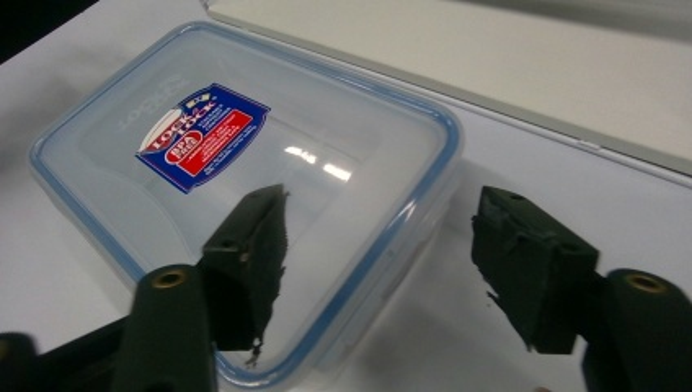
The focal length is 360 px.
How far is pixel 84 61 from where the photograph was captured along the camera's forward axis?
359 millimetres

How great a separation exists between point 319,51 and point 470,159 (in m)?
0.148

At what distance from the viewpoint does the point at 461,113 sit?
22.0cm

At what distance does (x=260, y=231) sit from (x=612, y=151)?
0.191 meters

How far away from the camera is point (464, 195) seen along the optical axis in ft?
0.627

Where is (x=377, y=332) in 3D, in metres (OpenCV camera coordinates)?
(0.015, 0.063, 0.164)

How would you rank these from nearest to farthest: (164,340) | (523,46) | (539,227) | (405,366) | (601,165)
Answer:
(164,340) < (539,227) < (405,366) < (601,165) < (523,46)

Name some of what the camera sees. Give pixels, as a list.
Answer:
- lid [245, 164]

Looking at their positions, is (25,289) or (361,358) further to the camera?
(25,289)

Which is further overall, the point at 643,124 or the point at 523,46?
the point at 523,46

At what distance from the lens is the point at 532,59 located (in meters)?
0.212

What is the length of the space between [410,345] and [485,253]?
80mm

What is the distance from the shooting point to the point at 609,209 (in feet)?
0.559

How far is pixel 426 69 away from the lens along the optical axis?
22.9 cm

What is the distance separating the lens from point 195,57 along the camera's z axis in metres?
0.194

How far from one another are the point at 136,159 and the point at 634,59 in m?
0.264

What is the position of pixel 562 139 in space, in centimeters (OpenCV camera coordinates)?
(11.8, -3.0, 19.2)

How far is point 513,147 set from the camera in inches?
7.85
